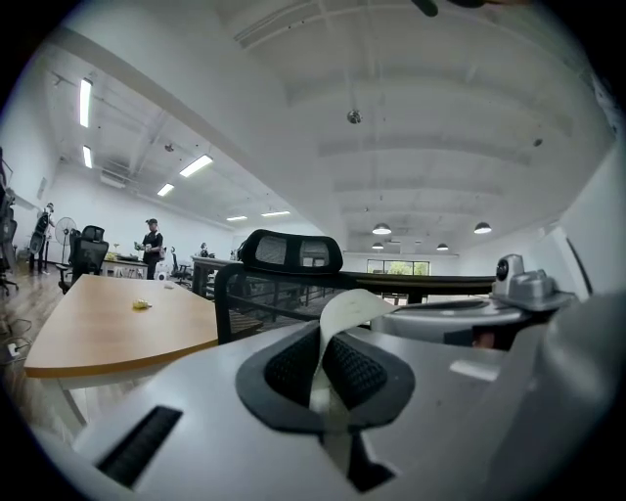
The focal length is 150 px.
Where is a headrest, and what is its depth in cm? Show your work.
Position in the image: (268, 250)
Edge pixels: (242, 247), (341, 259)
Size in the image = sqrt((341 - 242)**2 + (259 - 247)**2) = 100 px
Actual size ~ 35.1 cm
Depth = focal length * actual size / size in the image = 150 * 35.1 / 100 = 52.6 cm
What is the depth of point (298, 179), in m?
2.497
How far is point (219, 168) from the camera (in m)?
3.243
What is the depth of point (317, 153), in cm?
297.3
